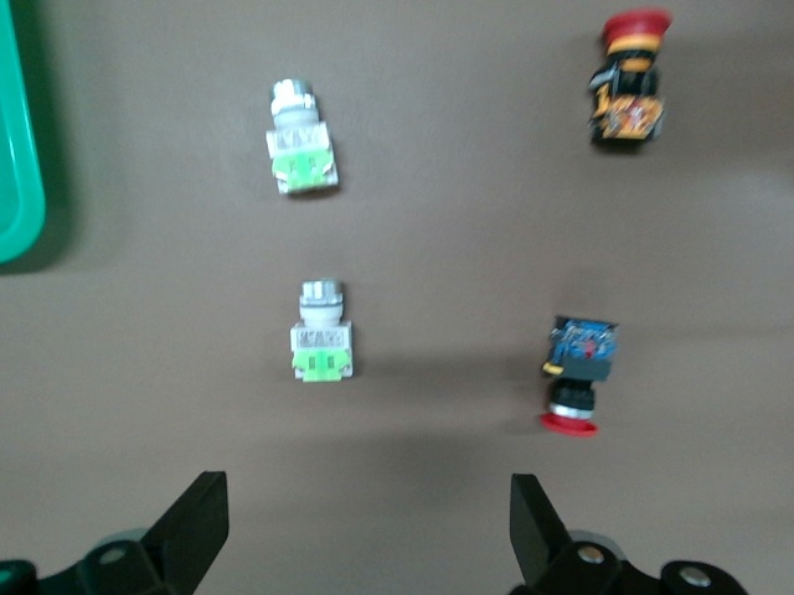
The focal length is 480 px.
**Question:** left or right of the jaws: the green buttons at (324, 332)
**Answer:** left

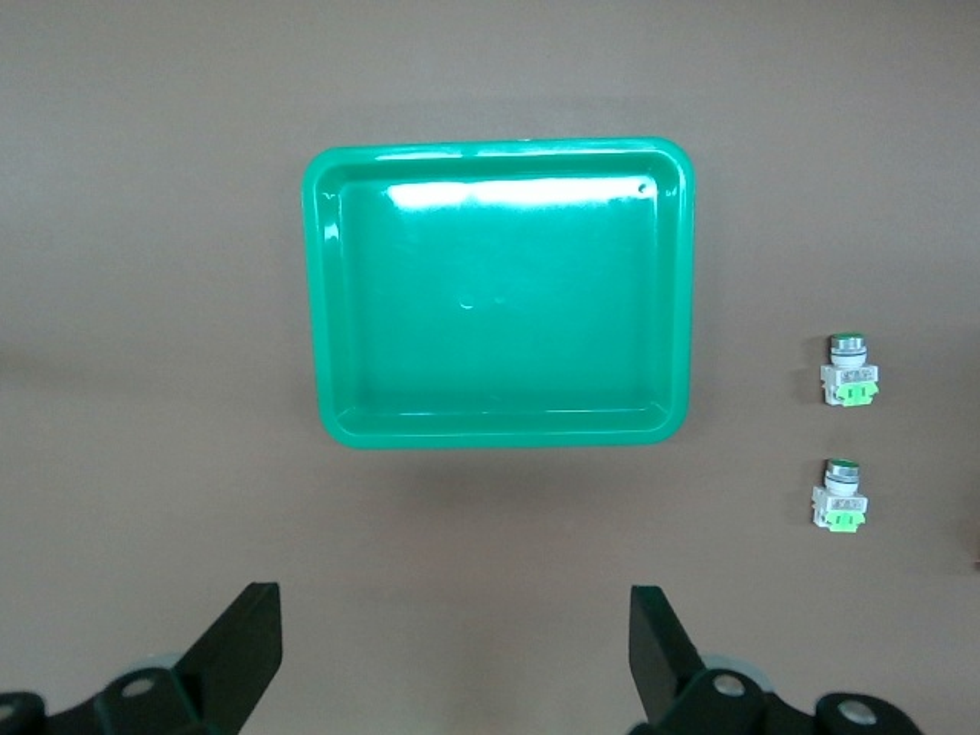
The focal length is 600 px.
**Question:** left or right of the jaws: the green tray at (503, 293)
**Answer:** right

